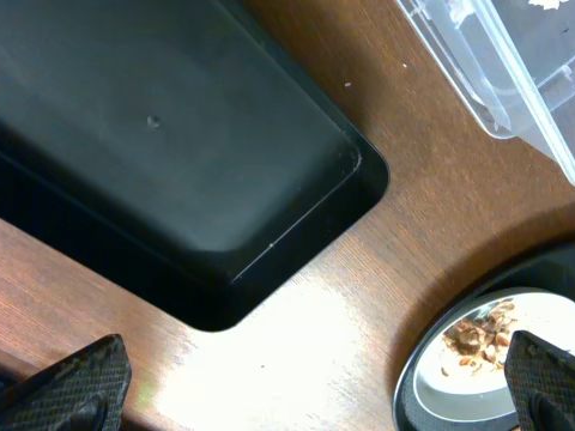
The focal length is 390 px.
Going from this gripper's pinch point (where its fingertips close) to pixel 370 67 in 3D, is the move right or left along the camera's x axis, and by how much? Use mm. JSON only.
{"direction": "right", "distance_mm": 49}

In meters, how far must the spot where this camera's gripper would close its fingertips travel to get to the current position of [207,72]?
0.211

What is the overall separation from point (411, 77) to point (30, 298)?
0.339m

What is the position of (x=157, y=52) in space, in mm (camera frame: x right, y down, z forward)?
(-80, -101, 248)

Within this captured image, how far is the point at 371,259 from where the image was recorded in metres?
0.332

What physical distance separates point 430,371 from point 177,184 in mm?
305

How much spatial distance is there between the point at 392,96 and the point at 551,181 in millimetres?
163

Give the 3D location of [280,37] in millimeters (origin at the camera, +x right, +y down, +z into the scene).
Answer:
(-4, -112, 247)

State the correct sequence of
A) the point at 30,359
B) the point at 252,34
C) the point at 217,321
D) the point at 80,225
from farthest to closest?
the point at 30,359 → the point at 217,321 → the point at 80,225 → the point at 252,34

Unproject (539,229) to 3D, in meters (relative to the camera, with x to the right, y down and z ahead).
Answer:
(0.226, 0.012, 0.328)

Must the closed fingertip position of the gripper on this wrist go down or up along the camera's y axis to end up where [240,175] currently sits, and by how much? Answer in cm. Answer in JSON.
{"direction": "up", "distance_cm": 6.3}

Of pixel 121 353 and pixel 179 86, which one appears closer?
pixel 121 353

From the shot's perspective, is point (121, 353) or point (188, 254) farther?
point (188, 254)

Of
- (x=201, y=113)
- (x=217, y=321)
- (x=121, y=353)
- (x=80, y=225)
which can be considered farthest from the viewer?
(x=217, y=321)

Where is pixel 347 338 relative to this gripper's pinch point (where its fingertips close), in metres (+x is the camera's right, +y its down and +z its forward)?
(0.052, 0.086, 0.280)

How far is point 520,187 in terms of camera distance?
0.307 metres

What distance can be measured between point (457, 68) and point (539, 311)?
0.252m

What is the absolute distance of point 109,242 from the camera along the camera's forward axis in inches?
11.76

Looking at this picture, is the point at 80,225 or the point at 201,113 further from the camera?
the point at 80,225

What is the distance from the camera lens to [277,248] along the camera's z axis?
1.035 feet

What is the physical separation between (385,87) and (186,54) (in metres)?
0.132

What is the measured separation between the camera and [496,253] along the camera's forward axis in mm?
338

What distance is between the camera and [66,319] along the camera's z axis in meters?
0.340

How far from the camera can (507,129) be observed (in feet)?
0.922

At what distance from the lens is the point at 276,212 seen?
305 millimetres

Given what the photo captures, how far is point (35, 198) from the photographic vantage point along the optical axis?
0.916 feet

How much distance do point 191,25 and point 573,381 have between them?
25.3cm
